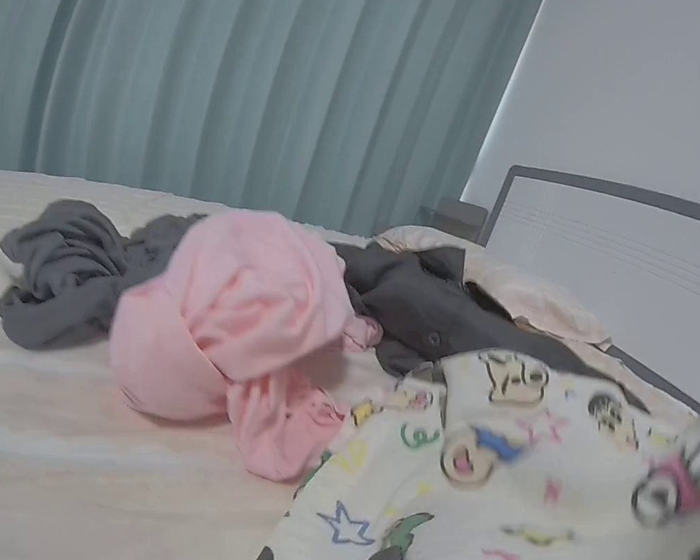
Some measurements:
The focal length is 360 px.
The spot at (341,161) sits 1.49 meters from the camera.
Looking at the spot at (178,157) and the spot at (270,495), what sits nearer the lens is the spot at (270,495).
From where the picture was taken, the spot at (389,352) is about 0.35 meters away.
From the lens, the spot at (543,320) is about 0.74 meters away.
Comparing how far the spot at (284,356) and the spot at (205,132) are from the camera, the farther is the spot at (205,132).
